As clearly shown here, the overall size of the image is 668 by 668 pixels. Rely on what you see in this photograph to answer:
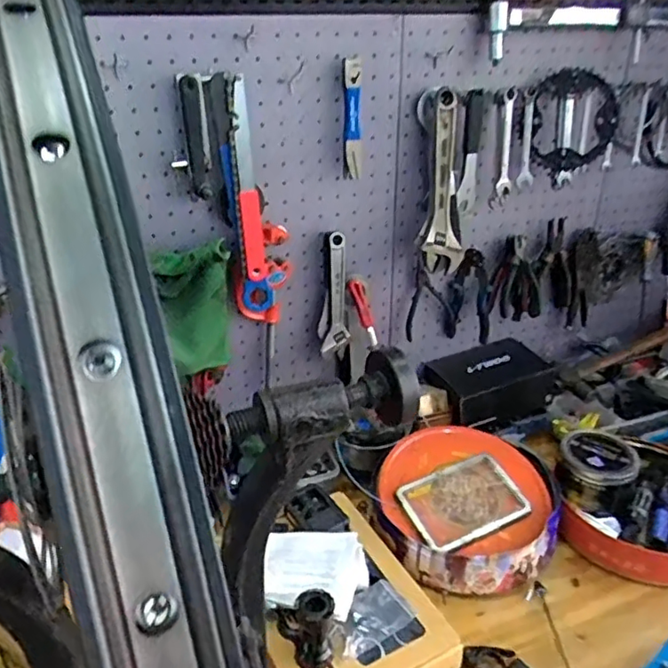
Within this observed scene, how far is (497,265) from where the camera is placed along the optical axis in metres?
1.129

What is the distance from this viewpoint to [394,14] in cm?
83.2

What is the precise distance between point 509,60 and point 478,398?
0.590 m

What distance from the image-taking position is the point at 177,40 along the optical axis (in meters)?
0.798

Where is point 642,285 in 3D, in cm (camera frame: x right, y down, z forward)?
(70.6, -11.1, 135.4)

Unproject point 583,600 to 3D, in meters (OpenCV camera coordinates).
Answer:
(0.371, 0.396, 0.881)

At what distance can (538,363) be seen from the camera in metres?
1.208

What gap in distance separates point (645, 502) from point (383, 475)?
0.457m

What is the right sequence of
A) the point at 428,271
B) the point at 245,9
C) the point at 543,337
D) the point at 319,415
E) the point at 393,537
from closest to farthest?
the point at 319,415 < the point at 245,9 < the point at 393,537 < the point at 428,271 < the point at 543,337

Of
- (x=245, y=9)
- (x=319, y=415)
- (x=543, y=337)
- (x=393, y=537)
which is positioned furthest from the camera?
(x=543, y=337)

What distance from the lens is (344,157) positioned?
0.929 metres

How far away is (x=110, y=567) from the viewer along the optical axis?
116 mm

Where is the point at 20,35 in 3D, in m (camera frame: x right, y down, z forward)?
(-0.383, -0.366, 0.724)

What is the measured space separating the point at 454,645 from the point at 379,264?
1.986 feet

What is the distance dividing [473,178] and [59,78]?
653 mm

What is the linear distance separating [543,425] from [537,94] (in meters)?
0.613

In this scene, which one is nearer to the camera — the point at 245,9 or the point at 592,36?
the point at 245,9

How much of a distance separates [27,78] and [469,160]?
0.667 metres

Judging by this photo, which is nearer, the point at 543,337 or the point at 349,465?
the point at 349,465

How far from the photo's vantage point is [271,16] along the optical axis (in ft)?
2.686

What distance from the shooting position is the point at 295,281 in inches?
40.44

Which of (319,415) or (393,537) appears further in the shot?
(393,537)

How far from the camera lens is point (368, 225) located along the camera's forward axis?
3.345 feet
